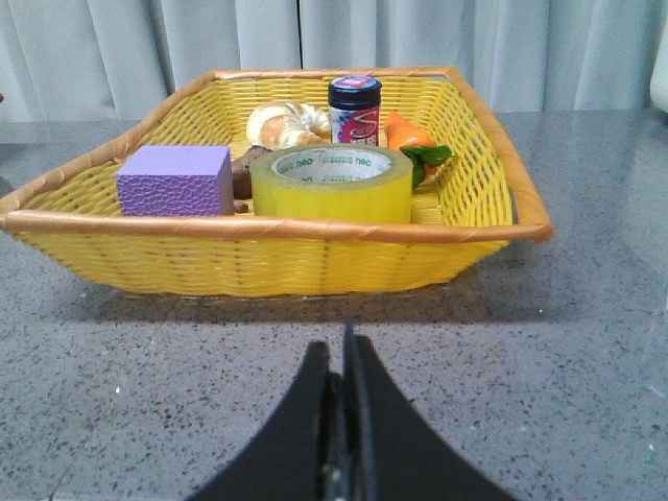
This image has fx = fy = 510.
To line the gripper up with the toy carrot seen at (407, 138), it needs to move 6.3 centimeters to the right.
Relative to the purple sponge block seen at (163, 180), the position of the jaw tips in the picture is lower.
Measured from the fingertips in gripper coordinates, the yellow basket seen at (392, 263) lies 2.9 centimeters to the right, 3.9 centimeters down and 15.7 centimeters forward.
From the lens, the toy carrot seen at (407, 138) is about 45.7 centimeters away.
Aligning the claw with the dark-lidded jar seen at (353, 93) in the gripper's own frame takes 1.4 centimeters to the right and 3.2 centimeters up.
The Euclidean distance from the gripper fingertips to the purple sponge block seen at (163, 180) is 22.8 centimeters.
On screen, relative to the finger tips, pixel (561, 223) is higher.
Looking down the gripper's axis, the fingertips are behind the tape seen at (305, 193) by 19.7 centimeters.
